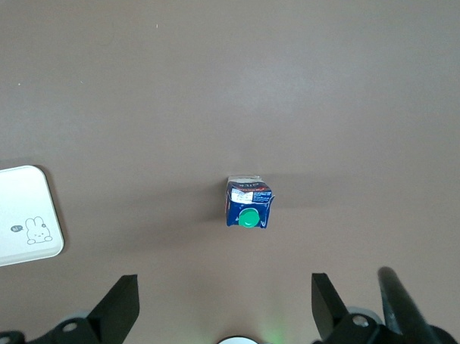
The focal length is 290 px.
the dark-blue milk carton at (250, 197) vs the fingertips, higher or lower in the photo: Higher.
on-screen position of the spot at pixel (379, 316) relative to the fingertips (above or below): Below.
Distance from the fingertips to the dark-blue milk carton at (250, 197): 31 cm.
